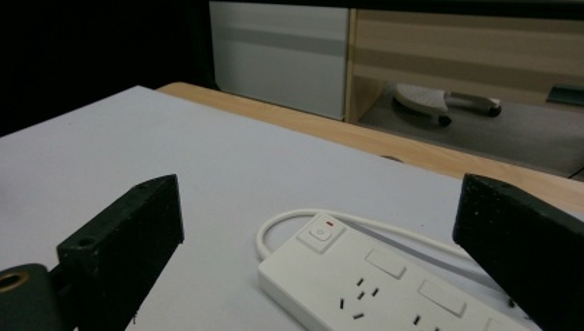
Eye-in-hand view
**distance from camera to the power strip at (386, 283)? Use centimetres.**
It's roughly 22.2 cm from the lens.

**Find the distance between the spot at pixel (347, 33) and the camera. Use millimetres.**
1376 mm or so.

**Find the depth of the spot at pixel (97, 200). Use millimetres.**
It's about 350 mm away.

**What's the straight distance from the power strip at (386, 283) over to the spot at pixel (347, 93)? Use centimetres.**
Close to 139.8 cm.

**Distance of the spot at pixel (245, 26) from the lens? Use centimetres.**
Close to 161.3 cm.

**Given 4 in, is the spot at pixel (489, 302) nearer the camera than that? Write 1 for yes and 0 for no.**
0

